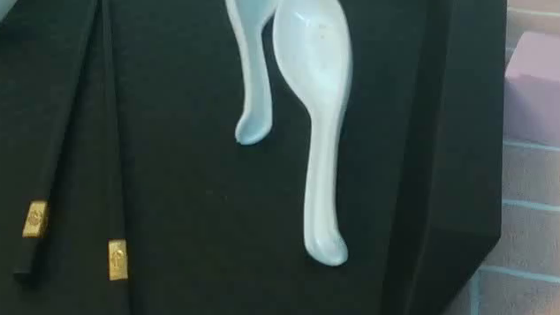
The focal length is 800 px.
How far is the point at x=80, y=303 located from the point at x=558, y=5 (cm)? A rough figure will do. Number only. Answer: 31
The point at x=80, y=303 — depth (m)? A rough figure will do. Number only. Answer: 0.29
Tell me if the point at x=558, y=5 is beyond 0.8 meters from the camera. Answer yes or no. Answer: no
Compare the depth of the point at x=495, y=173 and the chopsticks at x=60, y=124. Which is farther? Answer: chopsticks at x=60, y=124
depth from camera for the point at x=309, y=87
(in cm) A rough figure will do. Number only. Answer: 38
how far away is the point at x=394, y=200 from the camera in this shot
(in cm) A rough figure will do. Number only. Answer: 33
